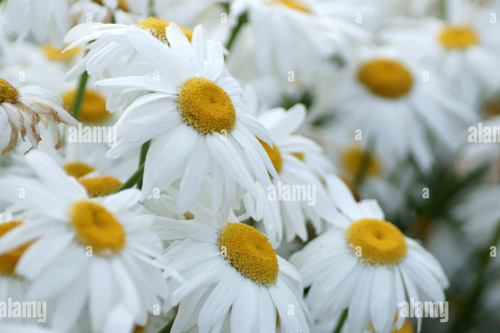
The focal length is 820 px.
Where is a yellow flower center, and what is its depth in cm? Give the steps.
Position in the image: (250, 252)
Edges: (225, 226), (275, 280)
Size in pixels = √((275 - 225)² + (280 - 226)²) = 74 px
Real size ≈ 2.6 cm
Depth = focal length · real size / size in pixels = 820 · 2.6 / 74 = 28.8 cm
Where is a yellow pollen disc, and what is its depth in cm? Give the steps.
Position in the image: (377, 241)
Edges: (346, 228), (406, 252)
Size in pixels = √((406 - 346)² + (252 - 228)²) = 65 px
Real size ≈ 2.6 cm
Depth = focal length · real size / size in pixels = 820 · 2.6 / 65 = 32.8 cm
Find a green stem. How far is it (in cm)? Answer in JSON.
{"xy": [475, 290], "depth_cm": 43.4}
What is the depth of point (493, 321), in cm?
49.3
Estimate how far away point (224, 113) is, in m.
0.28
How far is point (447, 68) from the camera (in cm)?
50.1
